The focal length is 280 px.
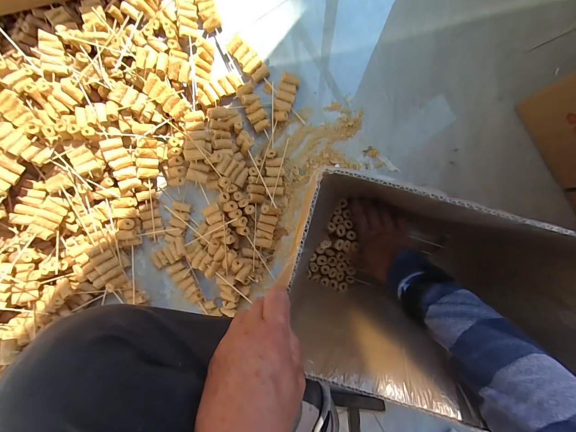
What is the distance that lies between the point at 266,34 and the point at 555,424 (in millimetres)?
681

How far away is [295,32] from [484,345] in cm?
60.6

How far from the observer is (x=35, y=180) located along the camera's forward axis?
0.543 m

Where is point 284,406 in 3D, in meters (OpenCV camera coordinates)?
(-0.002, 0.134, 0.197)

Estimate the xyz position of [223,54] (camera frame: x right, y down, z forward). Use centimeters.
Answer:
(-13.4, -33.6, 58.0)

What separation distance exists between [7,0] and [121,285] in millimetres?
676

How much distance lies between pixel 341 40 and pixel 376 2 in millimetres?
94

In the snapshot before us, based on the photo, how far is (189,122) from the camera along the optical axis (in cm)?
52.4

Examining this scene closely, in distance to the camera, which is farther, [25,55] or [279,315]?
[25,55]

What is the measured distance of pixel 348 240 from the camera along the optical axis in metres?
0.496

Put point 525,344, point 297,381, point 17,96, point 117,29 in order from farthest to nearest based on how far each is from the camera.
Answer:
point 117,29 → point 17,96 → point 525,344 → point 297,381

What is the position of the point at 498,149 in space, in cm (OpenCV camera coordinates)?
(41.6, -13.2, 55.3)

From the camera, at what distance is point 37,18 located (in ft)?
1.811

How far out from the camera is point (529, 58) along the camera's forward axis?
1.759ft

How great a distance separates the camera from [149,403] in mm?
200

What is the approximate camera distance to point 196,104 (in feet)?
1.805

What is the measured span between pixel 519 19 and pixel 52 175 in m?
0.934

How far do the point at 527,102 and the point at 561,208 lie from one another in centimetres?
22.2

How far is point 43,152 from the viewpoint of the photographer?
0.494m

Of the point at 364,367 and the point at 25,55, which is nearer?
the point at 364,367

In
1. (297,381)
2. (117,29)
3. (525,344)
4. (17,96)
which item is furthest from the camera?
(117,29)

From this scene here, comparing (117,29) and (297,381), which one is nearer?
(297,381)

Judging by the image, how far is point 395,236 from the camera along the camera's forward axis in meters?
0.460
